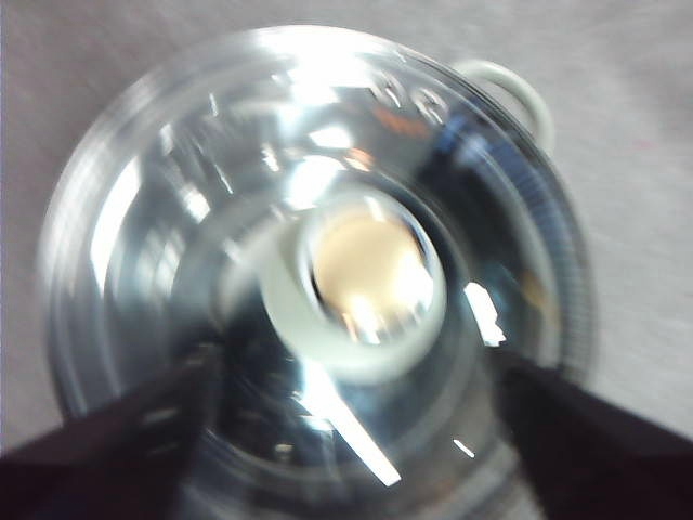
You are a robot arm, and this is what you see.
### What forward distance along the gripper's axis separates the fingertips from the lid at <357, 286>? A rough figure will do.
For the fingertips to be even with the lid at <357, 286>, the arm must advance 0.04 metres.

